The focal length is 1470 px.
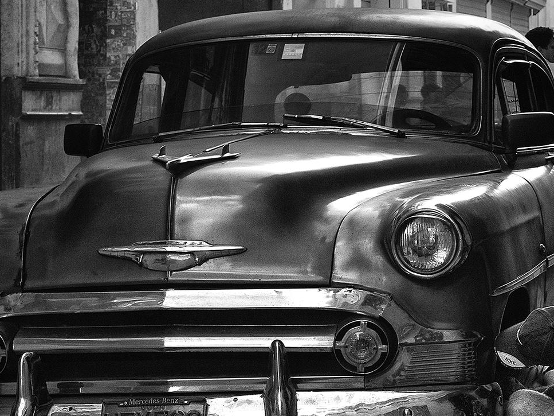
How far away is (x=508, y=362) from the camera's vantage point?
175 inches

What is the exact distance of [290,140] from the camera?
5120mm

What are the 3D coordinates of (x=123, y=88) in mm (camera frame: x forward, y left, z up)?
(5943, 609, 475)

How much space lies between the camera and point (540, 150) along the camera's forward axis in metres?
6.03

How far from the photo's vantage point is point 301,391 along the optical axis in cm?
425

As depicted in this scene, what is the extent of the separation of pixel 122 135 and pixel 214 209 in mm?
1439

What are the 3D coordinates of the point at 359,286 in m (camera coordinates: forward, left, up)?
(4.30, -0.24, -0.23)

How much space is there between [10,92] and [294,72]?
6.47 metres

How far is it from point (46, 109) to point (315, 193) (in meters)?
7.90

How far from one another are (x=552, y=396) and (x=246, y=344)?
0.91 m

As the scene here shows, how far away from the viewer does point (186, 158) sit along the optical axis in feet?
15.4

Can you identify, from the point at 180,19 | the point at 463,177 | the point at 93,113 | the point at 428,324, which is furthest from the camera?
the point at 180,19

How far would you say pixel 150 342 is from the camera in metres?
4.34

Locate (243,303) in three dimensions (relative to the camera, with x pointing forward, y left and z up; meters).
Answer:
(4.27, 0.10, -0.28)

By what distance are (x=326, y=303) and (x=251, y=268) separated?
0.86 feet

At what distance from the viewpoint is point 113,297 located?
437 centimetres

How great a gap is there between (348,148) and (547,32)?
6.84 m

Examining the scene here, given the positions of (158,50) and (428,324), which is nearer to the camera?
(428,324)

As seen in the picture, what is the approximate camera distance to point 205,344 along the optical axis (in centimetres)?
430

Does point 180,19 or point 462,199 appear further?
point 180,19

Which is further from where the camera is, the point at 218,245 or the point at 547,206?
the point at 547,206

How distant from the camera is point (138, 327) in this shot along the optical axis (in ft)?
14.4

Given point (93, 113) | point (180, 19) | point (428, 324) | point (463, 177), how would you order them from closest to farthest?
1. point (428, 324)
2. point (463, 177)
3. point (93, 113)
4. point (180, 19)
